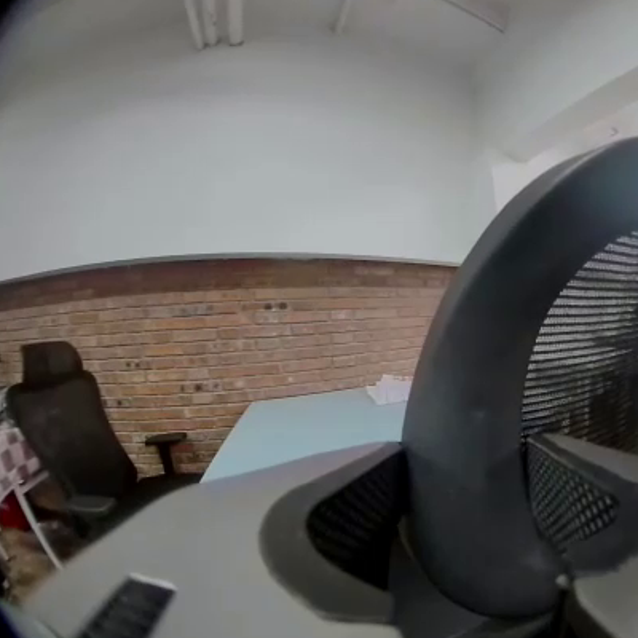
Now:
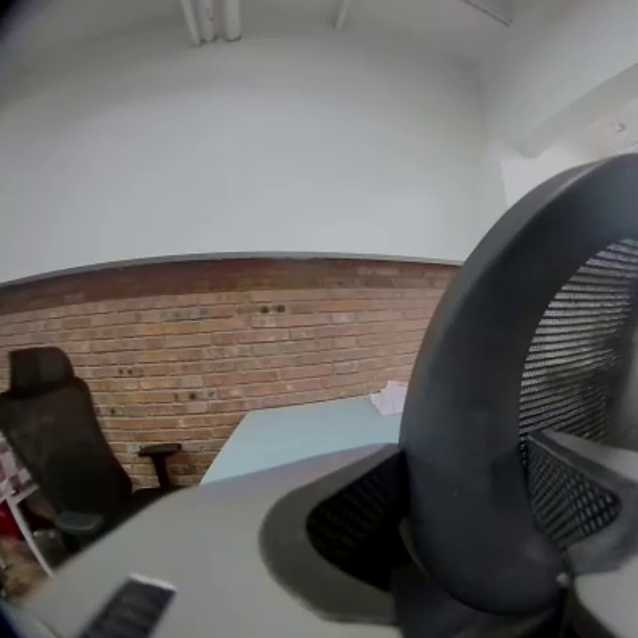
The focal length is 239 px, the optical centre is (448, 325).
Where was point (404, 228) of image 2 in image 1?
[399, 231]
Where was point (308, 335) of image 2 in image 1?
[308, 331]
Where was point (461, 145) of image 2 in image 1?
[455, 150]
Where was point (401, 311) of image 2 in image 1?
[395, 309]
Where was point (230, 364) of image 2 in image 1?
[234, 357]
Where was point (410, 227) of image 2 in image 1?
[405, 229]
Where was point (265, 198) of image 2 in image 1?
[268, 202]
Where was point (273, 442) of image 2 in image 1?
[277, 428]
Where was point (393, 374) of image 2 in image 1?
[388, 367]
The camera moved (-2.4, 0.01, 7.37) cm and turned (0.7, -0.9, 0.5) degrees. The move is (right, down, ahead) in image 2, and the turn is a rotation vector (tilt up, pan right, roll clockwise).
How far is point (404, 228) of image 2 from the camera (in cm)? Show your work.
Match in image 1: (399, 231)
Lens distortion: small
Corrected for the turn = (399, 231) rotated by (-0.7, 0.9, -0.5) degrees = (402, 235)
Disparity in y = 235 - 228 = 7 px, too small to triangulate
Estimated depth ≈ 105.0 cm
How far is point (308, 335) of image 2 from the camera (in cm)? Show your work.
Match in image 1: (308, 331)
Lens distortion: too large to triangulate
Estimated depth ≈ 93.4 cm
